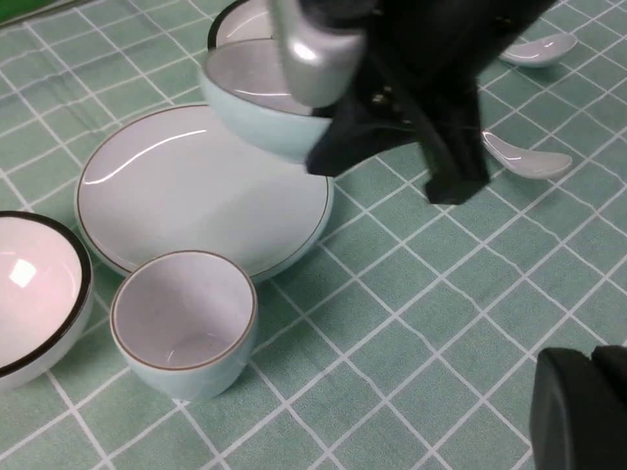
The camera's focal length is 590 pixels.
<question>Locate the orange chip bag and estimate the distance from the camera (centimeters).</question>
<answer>Orange chip bag not found</answer>
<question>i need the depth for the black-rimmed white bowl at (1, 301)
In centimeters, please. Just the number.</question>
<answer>35.5</answer>
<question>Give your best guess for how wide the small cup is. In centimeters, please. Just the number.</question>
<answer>7.7</answer>
